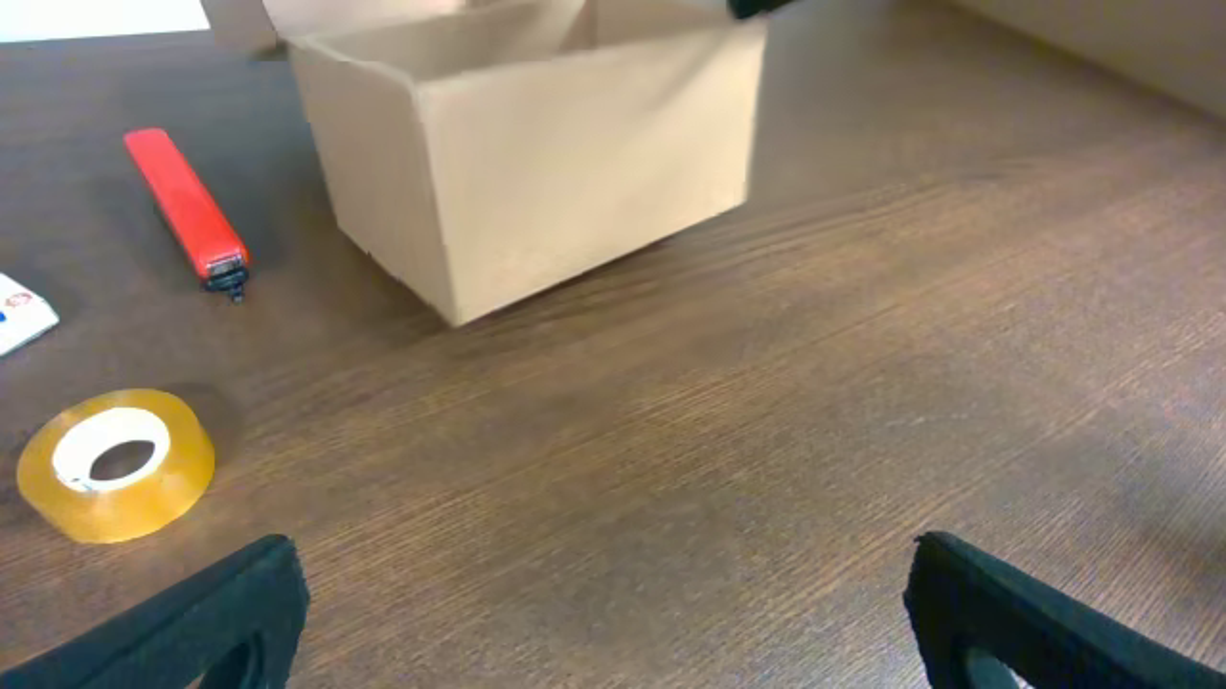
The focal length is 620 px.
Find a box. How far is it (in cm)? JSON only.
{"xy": [533, 123], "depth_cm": 25.4}
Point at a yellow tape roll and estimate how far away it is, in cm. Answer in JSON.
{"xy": [104, 510], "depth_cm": 20.8}
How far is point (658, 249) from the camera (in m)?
0.377
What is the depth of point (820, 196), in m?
0.450
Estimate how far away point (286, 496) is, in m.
0.236
